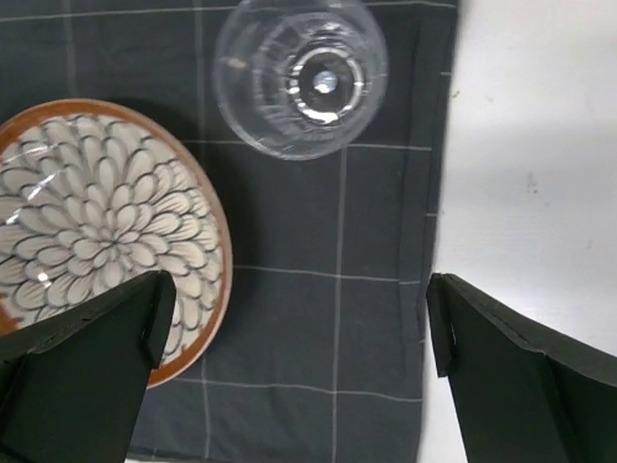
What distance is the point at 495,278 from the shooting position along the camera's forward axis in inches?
12.57

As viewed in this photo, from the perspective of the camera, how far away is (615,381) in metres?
0.067

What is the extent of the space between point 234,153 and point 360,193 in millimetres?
91

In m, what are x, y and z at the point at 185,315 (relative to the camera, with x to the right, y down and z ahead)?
(-0.088, 0.061, 0.354)

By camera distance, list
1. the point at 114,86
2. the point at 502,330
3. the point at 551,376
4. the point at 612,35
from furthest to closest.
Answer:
the point at 114,86 > the point at 612,35 > the point at 502,330 > the point at 551,376

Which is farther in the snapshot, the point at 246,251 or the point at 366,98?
the point at 246,251

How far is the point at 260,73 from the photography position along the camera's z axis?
27.9cm

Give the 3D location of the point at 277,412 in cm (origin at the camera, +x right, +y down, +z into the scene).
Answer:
(-2.3, 13.5, 36.5)

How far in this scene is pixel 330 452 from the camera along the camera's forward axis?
0.365 metres

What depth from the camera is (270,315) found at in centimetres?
35.2

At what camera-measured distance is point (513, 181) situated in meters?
0.304

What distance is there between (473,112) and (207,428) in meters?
0.299

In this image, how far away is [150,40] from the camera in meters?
0.327

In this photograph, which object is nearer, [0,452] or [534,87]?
[0,452]

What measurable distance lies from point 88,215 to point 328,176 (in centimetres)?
18.1

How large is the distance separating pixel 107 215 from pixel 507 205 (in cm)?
27.8

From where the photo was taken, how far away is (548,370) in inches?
3.05

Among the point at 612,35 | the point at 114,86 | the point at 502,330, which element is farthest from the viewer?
the point at 114,86

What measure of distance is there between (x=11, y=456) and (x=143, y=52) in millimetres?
304

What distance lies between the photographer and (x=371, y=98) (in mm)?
274

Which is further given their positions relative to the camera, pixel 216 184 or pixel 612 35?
pixel 216 184

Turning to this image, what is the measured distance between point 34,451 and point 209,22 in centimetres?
29.1

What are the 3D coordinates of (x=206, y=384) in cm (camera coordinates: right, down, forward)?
(-7.6, 11.4, 36.8)
